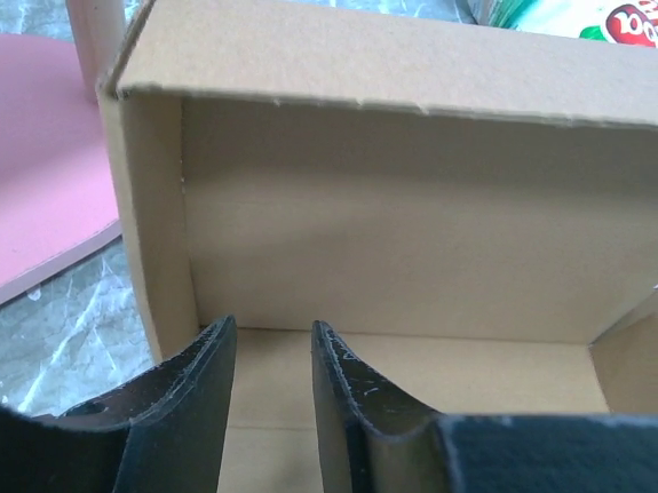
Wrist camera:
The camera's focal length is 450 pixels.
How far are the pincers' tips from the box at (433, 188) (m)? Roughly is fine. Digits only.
0.09
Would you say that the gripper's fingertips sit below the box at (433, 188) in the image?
yes
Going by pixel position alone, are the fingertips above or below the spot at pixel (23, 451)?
above
